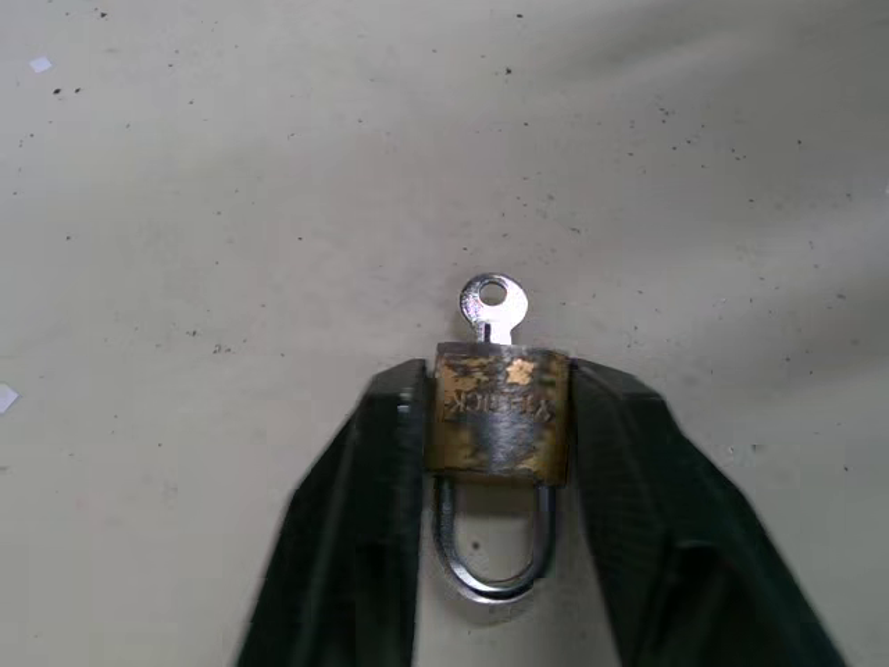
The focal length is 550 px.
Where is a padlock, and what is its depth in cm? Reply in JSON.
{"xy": [502, 392], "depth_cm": 8.9}
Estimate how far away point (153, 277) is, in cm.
11.6
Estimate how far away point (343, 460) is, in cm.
7.0
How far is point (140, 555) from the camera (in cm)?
9.8
